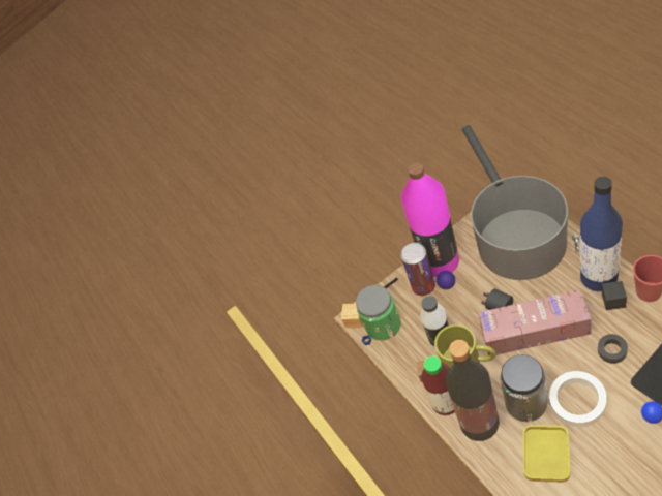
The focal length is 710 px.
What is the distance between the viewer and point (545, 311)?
54.05 inches

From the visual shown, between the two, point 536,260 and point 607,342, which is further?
point 536,260

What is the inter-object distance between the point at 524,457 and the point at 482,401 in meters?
0.166

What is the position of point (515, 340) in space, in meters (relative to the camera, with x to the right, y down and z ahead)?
(0.363, 0.182, 1.375)

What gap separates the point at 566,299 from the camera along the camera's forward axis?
1376 millimetres

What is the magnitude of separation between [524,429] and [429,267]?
38.5cm

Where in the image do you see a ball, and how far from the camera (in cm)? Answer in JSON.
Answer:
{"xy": [653, 412], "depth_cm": 122.5}

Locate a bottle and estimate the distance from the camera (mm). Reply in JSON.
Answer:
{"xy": [430, 219], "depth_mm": 1405}

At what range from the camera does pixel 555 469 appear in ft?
4.100

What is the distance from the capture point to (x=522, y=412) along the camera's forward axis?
50.44 inches

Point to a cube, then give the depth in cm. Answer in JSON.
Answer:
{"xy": [613, 296], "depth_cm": 137.6}

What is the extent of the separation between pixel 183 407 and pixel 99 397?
0.328 meters

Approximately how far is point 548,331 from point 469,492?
771 mm

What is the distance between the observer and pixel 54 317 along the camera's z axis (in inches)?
108.15

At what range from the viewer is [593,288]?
1.432 meters

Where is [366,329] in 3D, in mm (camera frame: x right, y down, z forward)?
(75, 171, 1489)

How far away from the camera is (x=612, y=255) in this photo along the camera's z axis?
1.337 metres

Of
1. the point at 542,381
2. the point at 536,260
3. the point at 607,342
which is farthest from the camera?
the point at 536,260

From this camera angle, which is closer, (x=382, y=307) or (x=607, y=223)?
(x=607, y=223)

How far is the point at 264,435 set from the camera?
221.1cm
